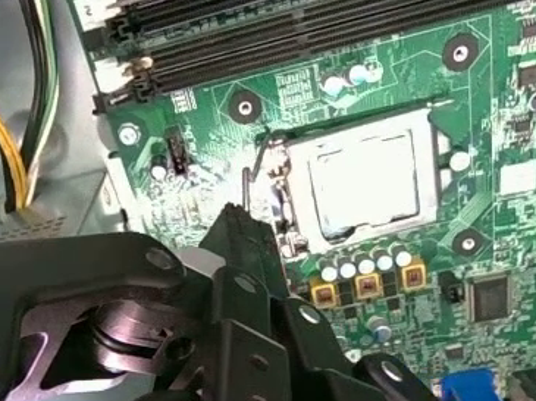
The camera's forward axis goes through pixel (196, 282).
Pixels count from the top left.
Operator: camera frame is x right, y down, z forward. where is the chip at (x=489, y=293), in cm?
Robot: (12.3, 0.5, 24.3)
